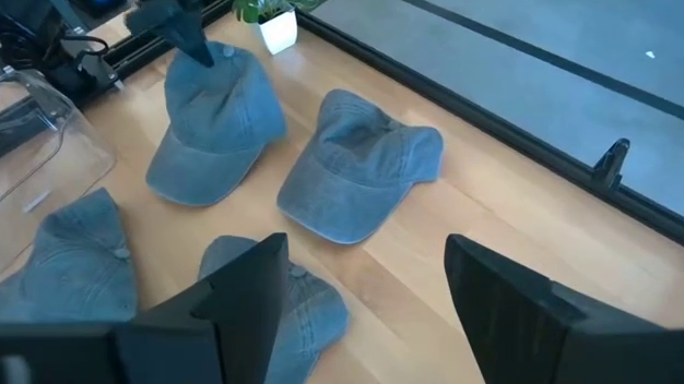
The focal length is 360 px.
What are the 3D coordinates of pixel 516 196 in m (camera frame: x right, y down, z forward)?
(0.214, 0.006, 0.435)

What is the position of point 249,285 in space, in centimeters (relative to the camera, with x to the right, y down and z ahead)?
(-1.8, 1.8, 6.7)

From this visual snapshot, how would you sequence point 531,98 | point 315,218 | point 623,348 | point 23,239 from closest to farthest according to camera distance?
point 623,348, point 315,218, point 23,239, point 531,98

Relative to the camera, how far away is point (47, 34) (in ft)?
1.735

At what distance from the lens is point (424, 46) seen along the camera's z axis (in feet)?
5.884

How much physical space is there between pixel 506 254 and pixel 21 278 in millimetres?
547

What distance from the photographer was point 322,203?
0.416 meters

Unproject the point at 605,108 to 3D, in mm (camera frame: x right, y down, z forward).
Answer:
(1104, -349, 1476)

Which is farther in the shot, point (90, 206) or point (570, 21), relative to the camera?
point (570, 21)

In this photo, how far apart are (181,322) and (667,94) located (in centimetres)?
204.0

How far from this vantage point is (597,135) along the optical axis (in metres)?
1.415

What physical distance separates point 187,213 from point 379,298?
28.0 cm

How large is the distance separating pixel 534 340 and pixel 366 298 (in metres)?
0.343

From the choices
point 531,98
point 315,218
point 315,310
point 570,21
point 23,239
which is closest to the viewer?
point 315,310

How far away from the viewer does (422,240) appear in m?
0.422

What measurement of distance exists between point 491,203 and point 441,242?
0.081 meters

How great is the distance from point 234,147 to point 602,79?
68.23 inches

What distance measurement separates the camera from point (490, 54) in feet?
5.632

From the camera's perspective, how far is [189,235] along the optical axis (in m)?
0.463

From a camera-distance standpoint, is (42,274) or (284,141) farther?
(284,141)

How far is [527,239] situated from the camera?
1.336 feet

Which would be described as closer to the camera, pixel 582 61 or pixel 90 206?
pixel 90 206

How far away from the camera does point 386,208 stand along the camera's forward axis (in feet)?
1.431
